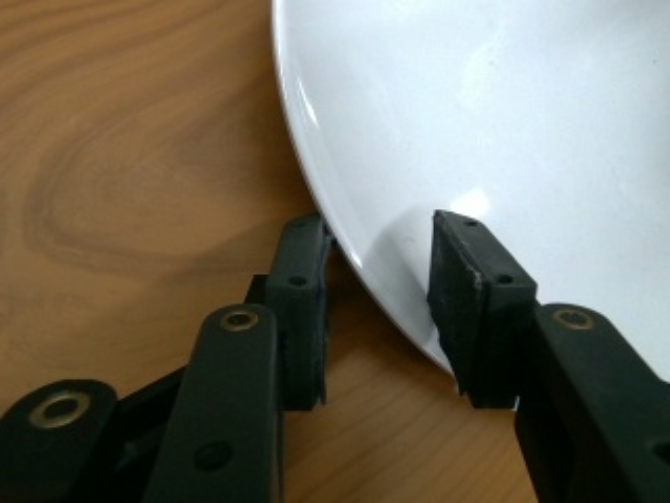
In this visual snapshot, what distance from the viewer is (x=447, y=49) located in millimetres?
123

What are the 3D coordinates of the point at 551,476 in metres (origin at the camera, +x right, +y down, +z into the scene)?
(0.032, 0.034, 0.066)

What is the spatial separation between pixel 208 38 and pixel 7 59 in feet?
0.16

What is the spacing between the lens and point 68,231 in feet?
0.35

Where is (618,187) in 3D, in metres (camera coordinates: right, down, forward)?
(0.091, -0.020, 0.142)

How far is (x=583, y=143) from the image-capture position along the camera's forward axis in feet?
0.46

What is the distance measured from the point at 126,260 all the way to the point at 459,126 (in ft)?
0.30

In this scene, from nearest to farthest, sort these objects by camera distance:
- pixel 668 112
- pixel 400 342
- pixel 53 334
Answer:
pixel 53 334, pixel 400 342, pixel 668 112

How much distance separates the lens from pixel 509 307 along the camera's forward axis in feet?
0.24

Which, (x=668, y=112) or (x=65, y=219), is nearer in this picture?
(x=65, y=219)

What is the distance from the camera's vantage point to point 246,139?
0.12 meters

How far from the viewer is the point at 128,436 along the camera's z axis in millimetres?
64

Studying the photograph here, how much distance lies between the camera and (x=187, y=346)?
10.8 centimetres

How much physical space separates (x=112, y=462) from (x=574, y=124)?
0.15 metres

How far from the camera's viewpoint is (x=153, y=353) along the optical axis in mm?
105

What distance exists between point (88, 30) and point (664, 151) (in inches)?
7.09
